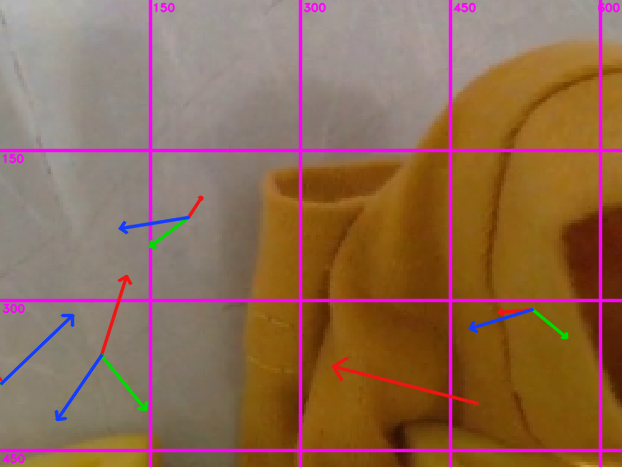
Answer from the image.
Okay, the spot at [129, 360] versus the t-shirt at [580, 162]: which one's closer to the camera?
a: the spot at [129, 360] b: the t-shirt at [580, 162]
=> b
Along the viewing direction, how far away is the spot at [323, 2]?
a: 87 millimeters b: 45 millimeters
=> a
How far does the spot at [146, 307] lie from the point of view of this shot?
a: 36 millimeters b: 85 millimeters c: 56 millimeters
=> b
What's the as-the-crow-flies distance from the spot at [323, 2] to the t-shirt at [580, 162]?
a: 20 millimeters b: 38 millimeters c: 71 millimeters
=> b
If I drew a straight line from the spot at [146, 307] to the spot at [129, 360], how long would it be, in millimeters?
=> 6 millimeters
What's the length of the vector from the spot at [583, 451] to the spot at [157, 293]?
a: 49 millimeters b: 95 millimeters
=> a
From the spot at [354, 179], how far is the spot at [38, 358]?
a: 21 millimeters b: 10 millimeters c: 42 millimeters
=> c
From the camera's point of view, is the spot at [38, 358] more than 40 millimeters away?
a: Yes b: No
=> a
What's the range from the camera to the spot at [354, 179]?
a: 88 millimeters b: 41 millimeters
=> a
